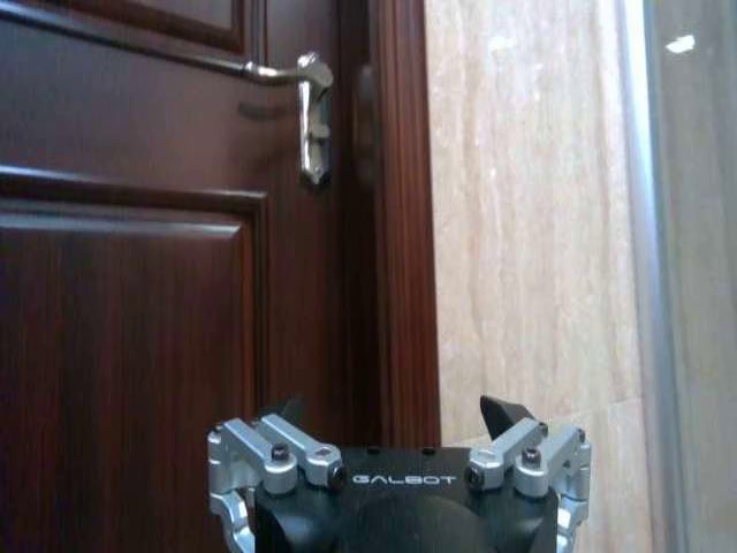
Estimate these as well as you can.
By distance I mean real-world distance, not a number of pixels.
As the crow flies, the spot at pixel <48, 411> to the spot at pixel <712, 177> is 103.6cm.
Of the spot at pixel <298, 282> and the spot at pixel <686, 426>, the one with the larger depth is the spot at pixel <686, 426>.
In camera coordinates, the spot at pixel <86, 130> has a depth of 45.3cm.
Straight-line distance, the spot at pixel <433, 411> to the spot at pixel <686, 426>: 53.5cm.
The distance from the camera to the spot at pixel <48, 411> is 42.8cm.
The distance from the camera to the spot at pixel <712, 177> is 67.6cm.
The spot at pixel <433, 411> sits 49.9cm from the camera.
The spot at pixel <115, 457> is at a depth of 45.3cm.
